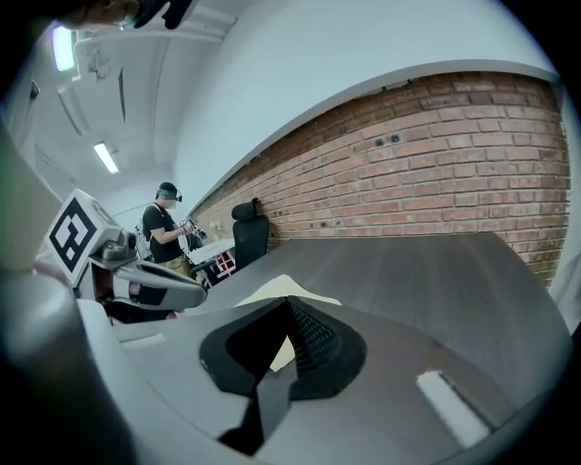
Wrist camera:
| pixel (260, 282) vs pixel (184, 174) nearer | pixel (260, 282) |
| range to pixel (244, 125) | 79.1 cm |
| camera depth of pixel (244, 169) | 113.4 cm |
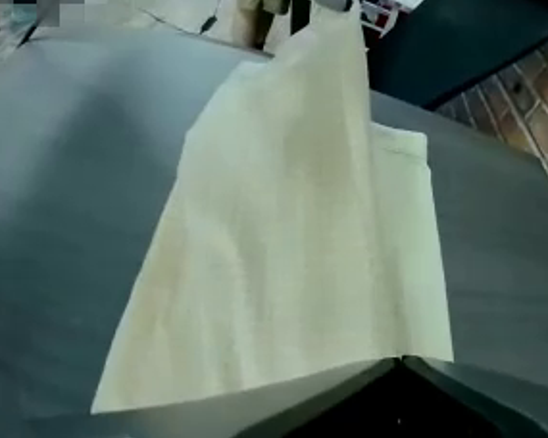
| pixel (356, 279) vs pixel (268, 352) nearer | pixel (268, 352) |
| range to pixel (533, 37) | 27.5 cm |
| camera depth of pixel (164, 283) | 19.2 cm |
